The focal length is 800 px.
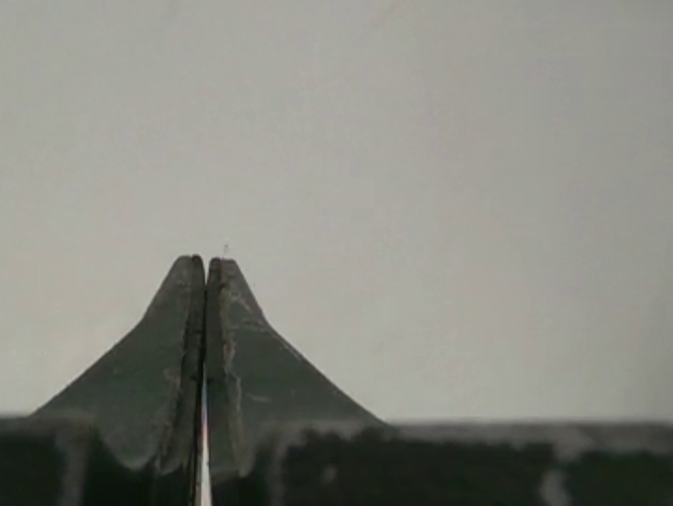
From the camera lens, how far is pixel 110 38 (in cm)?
30.5

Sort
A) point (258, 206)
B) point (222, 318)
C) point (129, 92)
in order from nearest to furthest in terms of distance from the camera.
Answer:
point (222, 318) < point (129, 92) < point (258, 206)

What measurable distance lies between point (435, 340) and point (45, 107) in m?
0.242

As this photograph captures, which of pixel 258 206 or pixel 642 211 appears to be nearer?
pixel 258 206

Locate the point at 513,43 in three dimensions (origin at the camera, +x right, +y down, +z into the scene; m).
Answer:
(0.088, -0.106, 0.415)

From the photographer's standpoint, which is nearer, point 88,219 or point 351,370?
point 88,219

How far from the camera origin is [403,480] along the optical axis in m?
0.034

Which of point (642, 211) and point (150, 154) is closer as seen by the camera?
point (150, 154)

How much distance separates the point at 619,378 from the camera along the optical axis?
0.532 metres

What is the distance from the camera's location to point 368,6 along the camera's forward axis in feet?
1.192

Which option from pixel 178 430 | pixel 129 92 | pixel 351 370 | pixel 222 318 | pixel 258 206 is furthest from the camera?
pixel 351 370

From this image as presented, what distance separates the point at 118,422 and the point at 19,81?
0.829ft

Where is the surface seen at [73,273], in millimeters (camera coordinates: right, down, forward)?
(-111, 9, 326)

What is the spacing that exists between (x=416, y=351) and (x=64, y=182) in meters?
0.211

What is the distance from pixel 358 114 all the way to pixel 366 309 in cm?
9.9

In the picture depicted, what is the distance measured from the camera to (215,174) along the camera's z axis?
34.8 cm

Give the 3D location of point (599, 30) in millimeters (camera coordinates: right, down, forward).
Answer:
(138, -119, 443)

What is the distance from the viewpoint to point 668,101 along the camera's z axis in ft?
1.593

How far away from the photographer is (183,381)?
8.8 centimetres

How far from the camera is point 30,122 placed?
298 mm

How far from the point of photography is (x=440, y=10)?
385 millimetres

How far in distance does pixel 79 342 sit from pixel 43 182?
73 millimetres

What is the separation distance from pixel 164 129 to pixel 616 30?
0.856 ft
